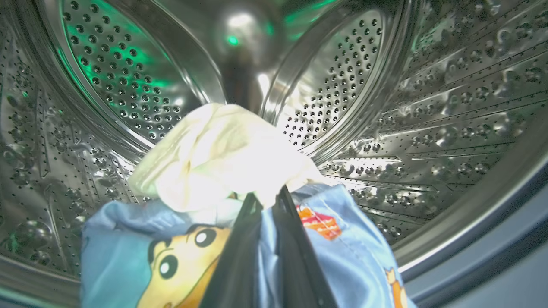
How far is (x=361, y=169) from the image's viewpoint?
0.34 m

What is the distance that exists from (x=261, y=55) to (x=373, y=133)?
214mm

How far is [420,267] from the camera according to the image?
6.00 inches

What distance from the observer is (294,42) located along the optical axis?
11.02 inches

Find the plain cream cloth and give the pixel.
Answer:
(223,157)

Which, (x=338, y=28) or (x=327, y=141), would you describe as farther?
(x=327, y=141)

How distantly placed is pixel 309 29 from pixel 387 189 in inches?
9.49

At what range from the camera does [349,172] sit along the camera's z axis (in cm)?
35.1

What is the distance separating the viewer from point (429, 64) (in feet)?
0.93

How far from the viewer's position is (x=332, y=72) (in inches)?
13.06

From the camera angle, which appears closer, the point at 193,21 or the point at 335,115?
the point at 193,21

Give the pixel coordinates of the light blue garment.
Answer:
[352, 257]

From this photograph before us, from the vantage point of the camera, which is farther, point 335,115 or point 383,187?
point 335,115

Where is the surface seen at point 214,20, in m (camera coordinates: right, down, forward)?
(-0.071, -0.160, 0.245)

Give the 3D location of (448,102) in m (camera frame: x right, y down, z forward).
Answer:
(0.220, -0.066, 0.258)

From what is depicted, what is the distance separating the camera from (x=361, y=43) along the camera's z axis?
0.32 metres

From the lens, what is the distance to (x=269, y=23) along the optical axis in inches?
10.07

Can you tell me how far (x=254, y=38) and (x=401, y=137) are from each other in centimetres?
24.7

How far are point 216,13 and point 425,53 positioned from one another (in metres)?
0.29
